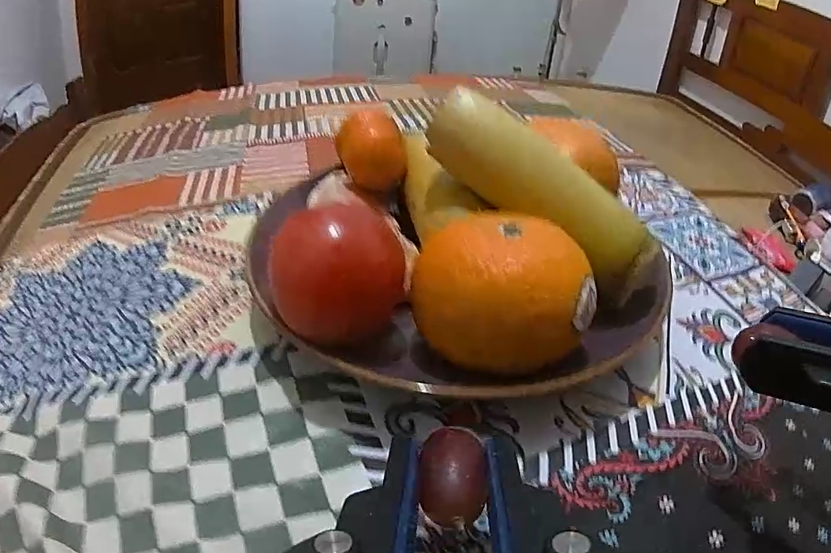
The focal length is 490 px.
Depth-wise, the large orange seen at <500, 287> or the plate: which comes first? The large orange
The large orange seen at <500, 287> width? 5.8 centimeters
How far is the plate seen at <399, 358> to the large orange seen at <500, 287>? 4.8 centimeters
